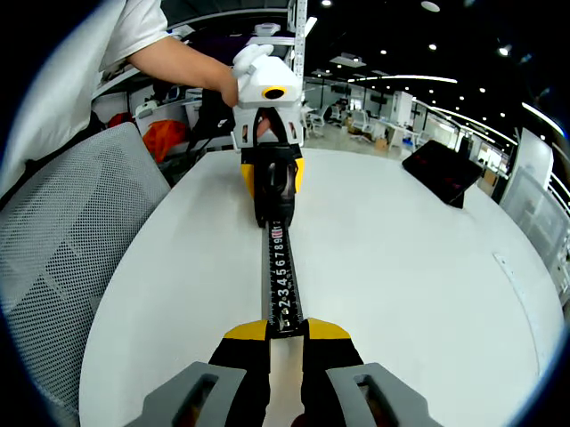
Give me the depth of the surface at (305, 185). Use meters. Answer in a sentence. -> From the lens, the surface at (305, 185) is about 0.312 m away.
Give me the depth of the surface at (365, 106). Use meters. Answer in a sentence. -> From the lens, the surface at (365, 106) is about 4.244 m away.
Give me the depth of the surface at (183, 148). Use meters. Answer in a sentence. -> From the lens, the surface at (183, 148) is about 0.897 m away.
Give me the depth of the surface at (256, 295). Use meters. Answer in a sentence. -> From the lens, the surface at (256, 295) is about 0.148 m away.
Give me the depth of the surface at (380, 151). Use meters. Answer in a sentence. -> From the lens, the surface at (380, 151) is about 3.291 m away.
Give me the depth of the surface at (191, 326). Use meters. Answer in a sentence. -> From the lens, the surface at (191, 326) is about 0.119 m away.
